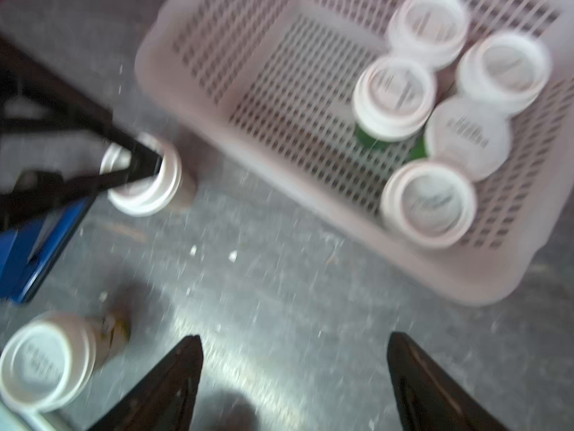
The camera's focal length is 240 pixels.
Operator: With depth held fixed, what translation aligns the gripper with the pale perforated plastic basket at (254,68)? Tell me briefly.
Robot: Adjust 2.0 in left and 4.0 in up.
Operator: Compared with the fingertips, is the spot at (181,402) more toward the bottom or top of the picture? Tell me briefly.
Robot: The spot at (181,402) is closer to the bottom edge than the fingertips.
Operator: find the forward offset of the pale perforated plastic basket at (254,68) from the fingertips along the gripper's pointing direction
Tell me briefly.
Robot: 11.6 in ahead.
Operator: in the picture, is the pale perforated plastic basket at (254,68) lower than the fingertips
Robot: No.
